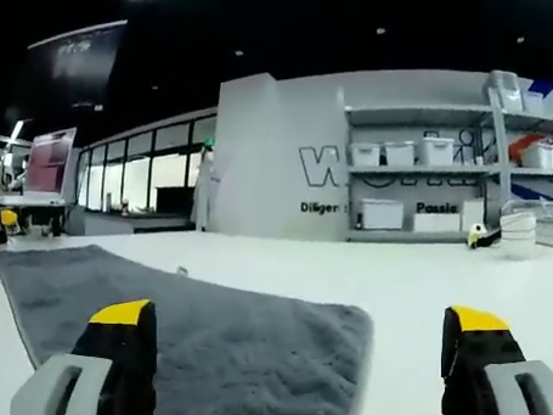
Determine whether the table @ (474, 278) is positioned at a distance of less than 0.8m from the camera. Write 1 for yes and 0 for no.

1

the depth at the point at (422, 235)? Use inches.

Approximately 78.7in.

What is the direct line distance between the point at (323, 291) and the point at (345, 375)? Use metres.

~0.256m

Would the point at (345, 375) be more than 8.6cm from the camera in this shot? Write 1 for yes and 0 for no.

1

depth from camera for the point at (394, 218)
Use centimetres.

It's about 220.8cm away.

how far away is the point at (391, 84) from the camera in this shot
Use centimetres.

257.0cm from the camera.

